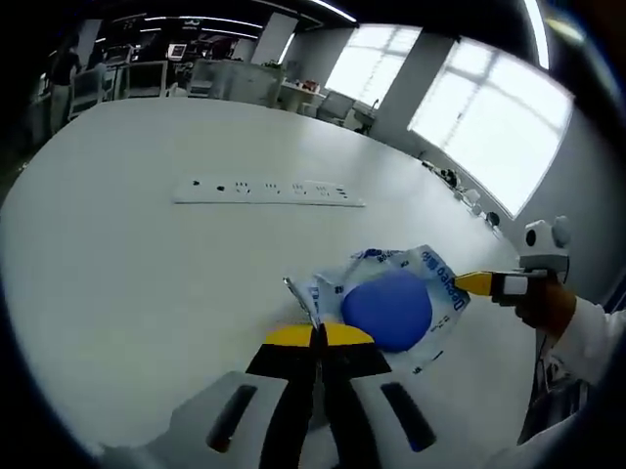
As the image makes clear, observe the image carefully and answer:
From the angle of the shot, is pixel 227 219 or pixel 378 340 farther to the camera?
pixel 227 219

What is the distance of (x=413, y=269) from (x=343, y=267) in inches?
3.53

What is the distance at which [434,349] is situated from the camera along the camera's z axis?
0.159m

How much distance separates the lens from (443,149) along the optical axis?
1.982 meters

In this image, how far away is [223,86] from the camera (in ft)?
3.146

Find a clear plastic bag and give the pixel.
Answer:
(430, 270)

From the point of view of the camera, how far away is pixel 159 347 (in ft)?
0.296

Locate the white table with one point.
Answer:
[136,284]

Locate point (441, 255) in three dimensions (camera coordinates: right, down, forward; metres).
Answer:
(0.233, 0.044, 0.343)

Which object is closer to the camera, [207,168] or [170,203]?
[170,203]

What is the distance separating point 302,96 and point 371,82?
45.91 inches

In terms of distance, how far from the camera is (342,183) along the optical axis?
38.2cm

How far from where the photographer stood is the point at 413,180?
681mm

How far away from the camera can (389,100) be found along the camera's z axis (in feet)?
7.968

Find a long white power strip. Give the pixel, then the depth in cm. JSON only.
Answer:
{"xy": [268, 192], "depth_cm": 26.3}

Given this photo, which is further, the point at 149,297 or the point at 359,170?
the point at 359,170

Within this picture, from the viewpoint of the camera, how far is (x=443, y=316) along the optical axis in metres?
0.190

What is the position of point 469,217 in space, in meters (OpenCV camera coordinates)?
(0.704, -0.070, 0.777)

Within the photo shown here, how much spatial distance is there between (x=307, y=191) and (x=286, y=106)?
3318 mm

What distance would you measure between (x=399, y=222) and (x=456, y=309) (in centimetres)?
20.3
